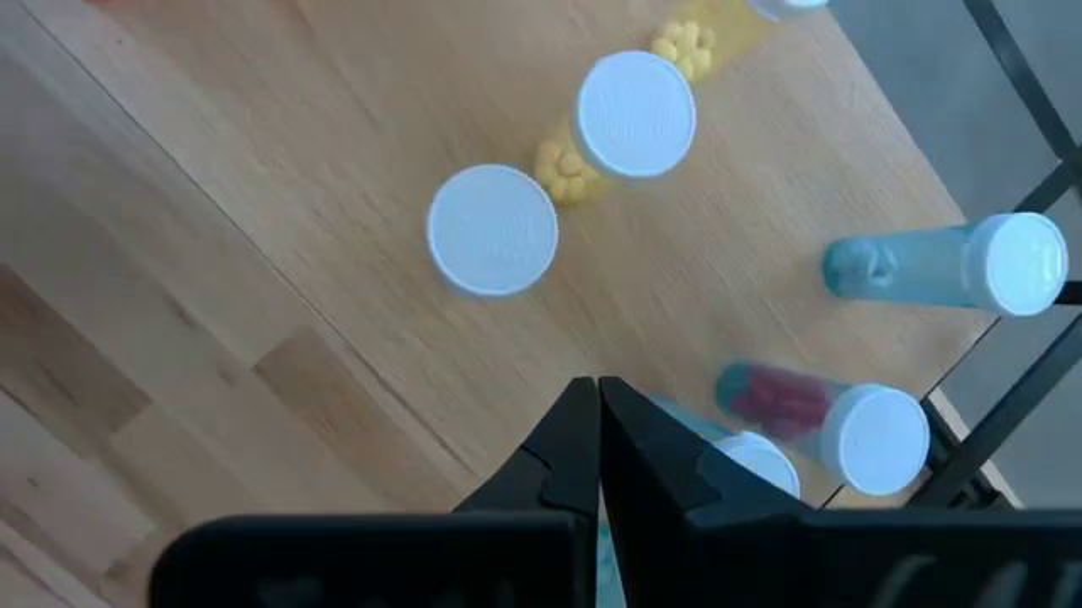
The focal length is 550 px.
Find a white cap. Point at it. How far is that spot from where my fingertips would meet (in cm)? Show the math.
Where the fingertips would meet: pixel (603, 398), depth ≈ 10.9 cm
White cap: pixel (494, 228), depth ≈ 10.8 cm
Forward = object depth − fingertip depth = 10.8 − 10.9 = -0.1 cm
Right of the fingertips ≈ -2.2 cm
Down from the fingertips ≈ -3.3 cm
Distance = √(forward² + right² + down²) = √((-0.1)² + (-2.2)² + (-3.3)²) = 4.0 cm
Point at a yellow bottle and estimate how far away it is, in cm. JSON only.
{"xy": [715, 27], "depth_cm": 15.0}
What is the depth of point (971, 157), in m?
1.417
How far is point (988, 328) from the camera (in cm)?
21.5
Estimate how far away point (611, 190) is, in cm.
17.8
